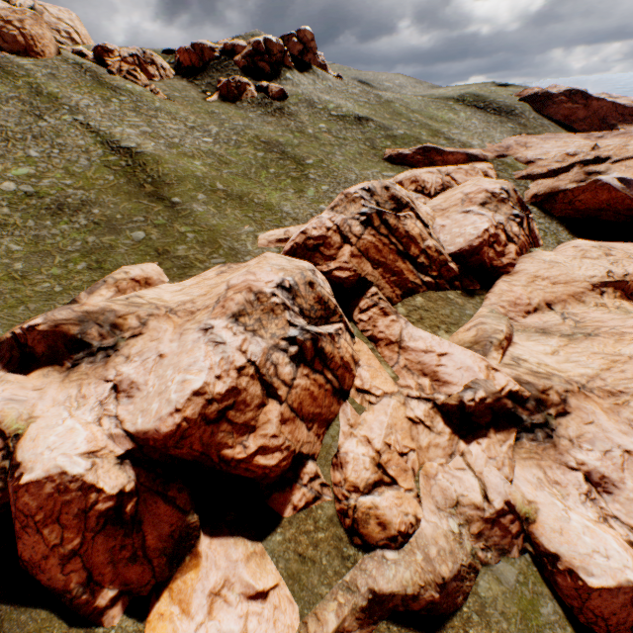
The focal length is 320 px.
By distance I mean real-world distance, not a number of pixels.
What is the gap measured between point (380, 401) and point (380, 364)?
10.8ft

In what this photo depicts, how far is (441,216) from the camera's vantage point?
1458 inches

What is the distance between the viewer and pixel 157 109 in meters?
47.3

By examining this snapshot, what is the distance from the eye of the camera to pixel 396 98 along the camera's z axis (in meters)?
71.1

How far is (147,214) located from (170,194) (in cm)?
411

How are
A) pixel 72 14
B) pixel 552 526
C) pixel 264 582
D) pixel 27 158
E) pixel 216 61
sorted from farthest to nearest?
pixel 72 14 > pixel 216 61 > pixel 27 158 > pixel 552 526 > pixel 264 582

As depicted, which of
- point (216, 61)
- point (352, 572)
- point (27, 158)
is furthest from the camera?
point (216, 61)

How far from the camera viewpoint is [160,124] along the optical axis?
1756 inches

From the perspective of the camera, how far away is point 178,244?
29.8 m

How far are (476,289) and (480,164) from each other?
29.6 meters

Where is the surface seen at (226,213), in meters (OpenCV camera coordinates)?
(-9.86, -11.26, 34.47)

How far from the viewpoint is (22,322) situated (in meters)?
20.3

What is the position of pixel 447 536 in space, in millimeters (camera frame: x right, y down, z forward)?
(6780, 11386, 16375)

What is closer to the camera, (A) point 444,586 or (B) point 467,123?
(A) point 444,586

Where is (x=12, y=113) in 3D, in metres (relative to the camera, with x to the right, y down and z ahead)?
(-35.28, -23.58, 36.72)

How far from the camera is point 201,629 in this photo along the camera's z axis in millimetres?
12695

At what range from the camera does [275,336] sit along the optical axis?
18453 mm

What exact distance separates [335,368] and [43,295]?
22.5 meters

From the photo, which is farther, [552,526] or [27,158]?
[27,158]

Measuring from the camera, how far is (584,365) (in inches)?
883

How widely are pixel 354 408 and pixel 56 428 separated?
644 inches

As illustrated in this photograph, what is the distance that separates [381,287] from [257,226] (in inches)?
603
